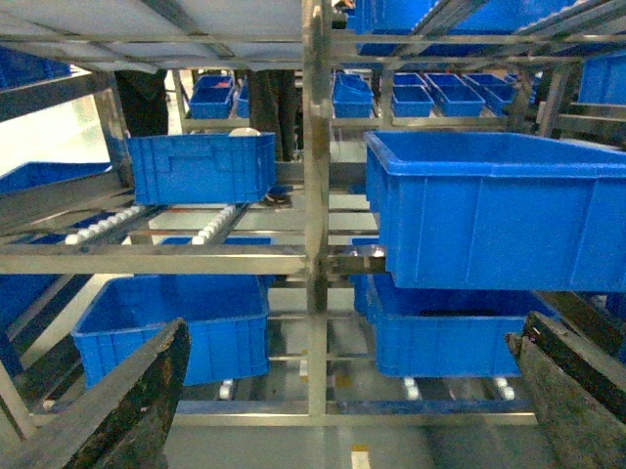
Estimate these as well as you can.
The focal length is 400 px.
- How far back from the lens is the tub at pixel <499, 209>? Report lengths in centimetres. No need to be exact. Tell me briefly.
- Close to 49 centimetres.
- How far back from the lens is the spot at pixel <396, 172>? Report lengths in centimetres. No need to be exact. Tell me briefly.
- Close to 47 centimetres.
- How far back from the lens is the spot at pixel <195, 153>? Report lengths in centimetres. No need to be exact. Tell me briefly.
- Close to 94 centimetres.
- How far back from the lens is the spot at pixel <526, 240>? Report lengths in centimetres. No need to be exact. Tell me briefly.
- Close to 51 centimetres.
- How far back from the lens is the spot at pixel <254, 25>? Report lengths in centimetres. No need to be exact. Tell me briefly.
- Close to 68 centimetres.
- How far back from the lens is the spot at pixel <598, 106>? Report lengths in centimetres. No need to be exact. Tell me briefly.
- Close to 111 centimetres.
